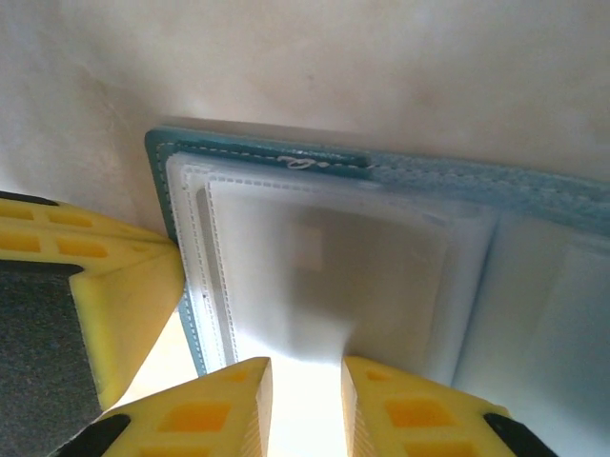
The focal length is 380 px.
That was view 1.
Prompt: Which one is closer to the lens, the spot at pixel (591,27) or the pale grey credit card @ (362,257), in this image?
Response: The spot at pixel (591,27)

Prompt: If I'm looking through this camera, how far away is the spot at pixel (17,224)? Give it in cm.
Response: Approximately 8.4 centimetres

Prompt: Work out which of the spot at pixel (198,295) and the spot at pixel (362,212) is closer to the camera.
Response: The spot at pixel (362,212)

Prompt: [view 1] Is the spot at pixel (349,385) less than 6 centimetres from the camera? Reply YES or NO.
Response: NO

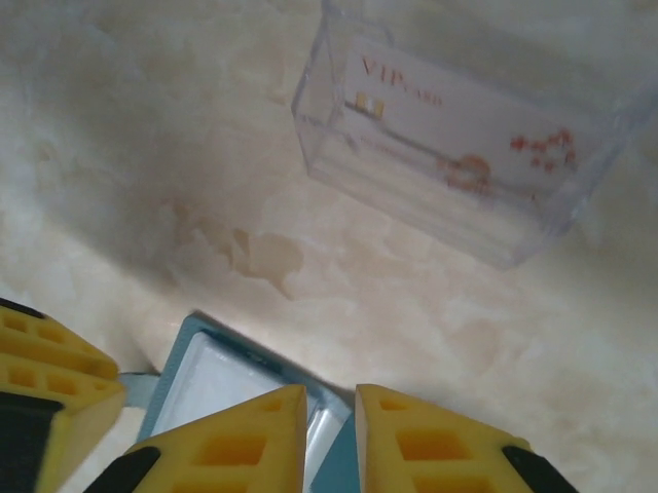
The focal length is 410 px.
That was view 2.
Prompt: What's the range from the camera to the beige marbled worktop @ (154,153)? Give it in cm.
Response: Approximately 21.3 centimetres

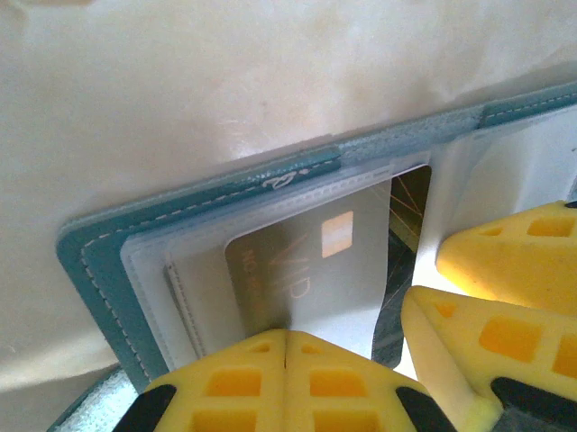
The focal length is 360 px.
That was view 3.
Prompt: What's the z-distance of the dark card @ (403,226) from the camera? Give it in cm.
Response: Approximately 9.9 centimetres

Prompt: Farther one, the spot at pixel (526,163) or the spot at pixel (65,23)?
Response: The spot at pixel (526,163)

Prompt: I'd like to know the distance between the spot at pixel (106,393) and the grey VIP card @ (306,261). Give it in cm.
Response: Approximately 5.8 centimetres

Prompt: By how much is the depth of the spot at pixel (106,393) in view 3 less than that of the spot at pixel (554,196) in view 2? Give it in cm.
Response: 8.2 centimetres

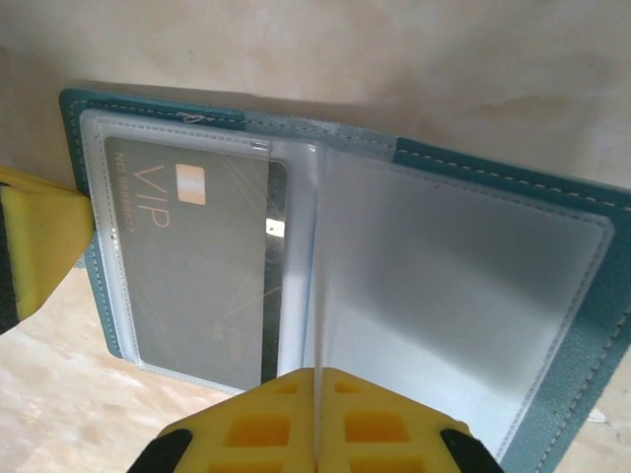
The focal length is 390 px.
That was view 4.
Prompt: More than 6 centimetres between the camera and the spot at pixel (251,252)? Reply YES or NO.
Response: YES

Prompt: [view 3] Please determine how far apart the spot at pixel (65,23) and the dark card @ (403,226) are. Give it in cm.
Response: Approximately 8.6 centimetres

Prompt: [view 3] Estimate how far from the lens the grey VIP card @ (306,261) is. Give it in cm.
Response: Approximately 8.8 centimetres

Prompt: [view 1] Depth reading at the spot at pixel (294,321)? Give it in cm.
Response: Approximately 9.9 centimetres

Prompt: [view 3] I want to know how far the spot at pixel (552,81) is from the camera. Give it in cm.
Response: Approximately 10.2 centimetres

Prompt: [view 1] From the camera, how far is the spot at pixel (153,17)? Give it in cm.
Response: Approximately 8.0 centimetres

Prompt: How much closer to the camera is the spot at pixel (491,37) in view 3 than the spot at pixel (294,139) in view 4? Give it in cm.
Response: 2.1 centimetres

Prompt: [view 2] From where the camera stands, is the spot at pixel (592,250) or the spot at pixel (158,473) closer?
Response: The spot at pixel (158,473)

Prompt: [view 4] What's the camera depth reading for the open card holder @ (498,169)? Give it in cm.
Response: Approximately 9.7 centimetres

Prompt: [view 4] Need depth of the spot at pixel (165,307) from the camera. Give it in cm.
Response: Approximately 13.3 centimetres

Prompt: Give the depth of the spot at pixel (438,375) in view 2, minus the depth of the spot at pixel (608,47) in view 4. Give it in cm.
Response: 9.5 centimetres

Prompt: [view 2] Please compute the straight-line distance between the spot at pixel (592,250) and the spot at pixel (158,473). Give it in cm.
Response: Approximately 17.5 centimetres

